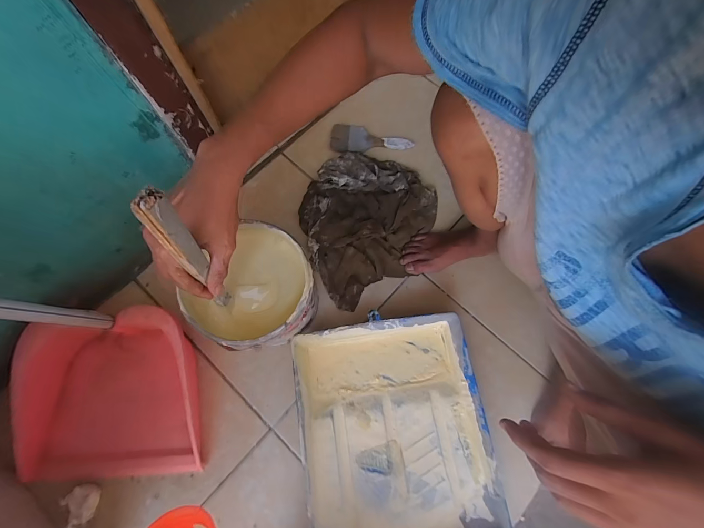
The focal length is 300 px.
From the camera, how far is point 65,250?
0.46 m

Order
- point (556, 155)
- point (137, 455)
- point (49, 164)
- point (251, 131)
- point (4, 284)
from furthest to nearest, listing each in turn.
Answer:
point (137, 455) > point (4, 284) > point (49, 164) > point (251, 131) > point (556, 155)

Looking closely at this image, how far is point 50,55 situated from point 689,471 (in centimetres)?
61.8

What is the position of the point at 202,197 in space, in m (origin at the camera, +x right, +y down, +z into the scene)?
(-0.130, -0.058, 0.264)

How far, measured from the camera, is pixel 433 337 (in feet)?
1.87

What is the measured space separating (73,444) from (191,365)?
0.685 ft

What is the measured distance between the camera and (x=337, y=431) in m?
0.51

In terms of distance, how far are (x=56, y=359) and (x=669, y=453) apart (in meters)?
0.80

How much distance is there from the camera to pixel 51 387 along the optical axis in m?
0.53

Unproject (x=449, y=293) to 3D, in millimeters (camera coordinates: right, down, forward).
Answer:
(194, 59, 607)

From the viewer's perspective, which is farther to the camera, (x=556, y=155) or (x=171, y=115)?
(x=171, y=115)

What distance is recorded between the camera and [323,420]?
0.51 m

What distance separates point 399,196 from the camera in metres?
0.64

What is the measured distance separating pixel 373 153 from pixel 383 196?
0.428 feet

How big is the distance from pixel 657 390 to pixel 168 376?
67.3 cm

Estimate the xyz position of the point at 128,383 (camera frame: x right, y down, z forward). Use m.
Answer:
(-0.402, 0.215, 0.548)

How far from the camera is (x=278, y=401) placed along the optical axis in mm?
543

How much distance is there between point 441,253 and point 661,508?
17.23 inches

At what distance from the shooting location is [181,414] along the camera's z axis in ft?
1.76

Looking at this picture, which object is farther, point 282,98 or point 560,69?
point 282,98

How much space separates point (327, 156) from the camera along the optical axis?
68.3 cm

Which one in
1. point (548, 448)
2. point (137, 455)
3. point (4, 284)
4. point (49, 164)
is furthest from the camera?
point (137, 455)
